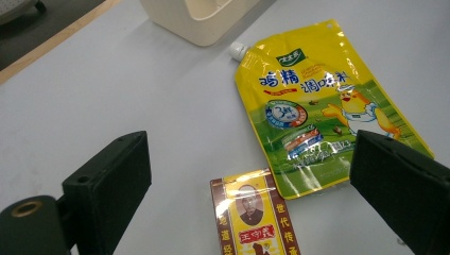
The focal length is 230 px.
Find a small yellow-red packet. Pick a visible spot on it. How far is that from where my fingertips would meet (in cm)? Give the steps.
Where the fingertips would meet: pixel (246, 140), depth ≈ 11.2 cm
Small yellow-red packet: pixel (255, 230), depth ≈ 17.9 cm
Ahead = object depth - fingertip depth = 17.9 - 11.2 = 6.7 cm
Right of the fingertips ≈ 1.3 cm
Down from the fingertips ≈ 7.4 cm
Distance = √(ahead² + right² + down²) = √(6.7² + 1.3² + 7.4²) = 10.1 cm
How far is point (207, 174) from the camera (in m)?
0.227
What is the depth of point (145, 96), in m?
0.282
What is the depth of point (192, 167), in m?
0.233
